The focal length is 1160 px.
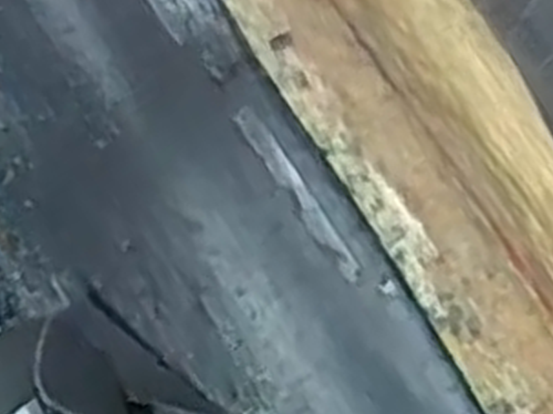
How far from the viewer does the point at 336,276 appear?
0.451 m

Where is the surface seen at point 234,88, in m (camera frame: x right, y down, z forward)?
(-0.017, -0.048, 0.476)

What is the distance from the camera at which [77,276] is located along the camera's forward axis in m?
0.470

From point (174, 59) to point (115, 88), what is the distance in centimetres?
2.8

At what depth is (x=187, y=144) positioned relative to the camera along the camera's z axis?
47.8 cm

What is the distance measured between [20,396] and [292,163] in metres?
0.136

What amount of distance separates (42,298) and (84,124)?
0.075m

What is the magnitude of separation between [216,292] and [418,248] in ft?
0.271

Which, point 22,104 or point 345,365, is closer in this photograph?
point 345,365

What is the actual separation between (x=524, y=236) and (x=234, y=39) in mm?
144

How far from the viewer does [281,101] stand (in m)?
0.469

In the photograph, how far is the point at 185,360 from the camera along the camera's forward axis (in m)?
0.454

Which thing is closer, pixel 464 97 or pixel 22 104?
pixel 464 97

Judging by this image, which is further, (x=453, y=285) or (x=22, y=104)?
(x=22, y=104)

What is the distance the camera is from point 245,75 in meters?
0.476

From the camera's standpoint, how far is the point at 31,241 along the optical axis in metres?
0.476

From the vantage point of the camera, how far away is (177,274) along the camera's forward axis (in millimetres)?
468

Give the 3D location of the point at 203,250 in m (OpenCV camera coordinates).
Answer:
(-0.030, 0.018, 0.469)

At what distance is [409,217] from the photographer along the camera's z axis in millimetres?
456

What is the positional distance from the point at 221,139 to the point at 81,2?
9.7 cm

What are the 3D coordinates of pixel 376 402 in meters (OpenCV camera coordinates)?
(0.038, 0.074, 0.438)
